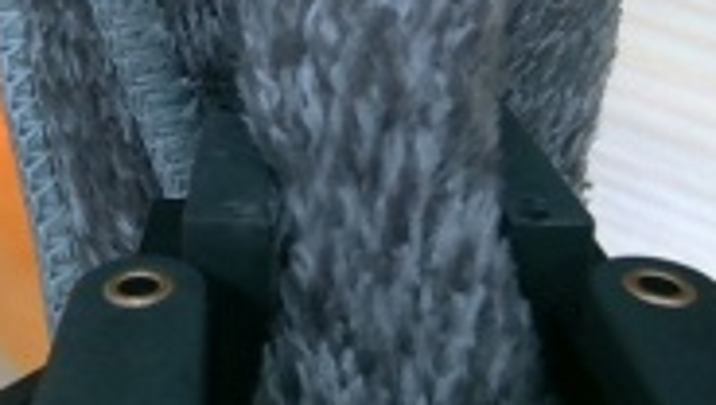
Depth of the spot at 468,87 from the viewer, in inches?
About 3.0 inches.
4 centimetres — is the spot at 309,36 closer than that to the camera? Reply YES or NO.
NO.
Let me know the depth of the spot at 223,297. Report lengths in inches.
About 3.0 inches.
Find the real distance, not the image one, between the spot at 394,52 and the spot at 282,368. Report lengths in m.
About 0.029 metres.
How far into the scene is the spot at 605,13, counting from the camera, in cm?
About 12.1 centimetres.
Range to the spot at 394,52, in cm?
About 7.4 centimetres.
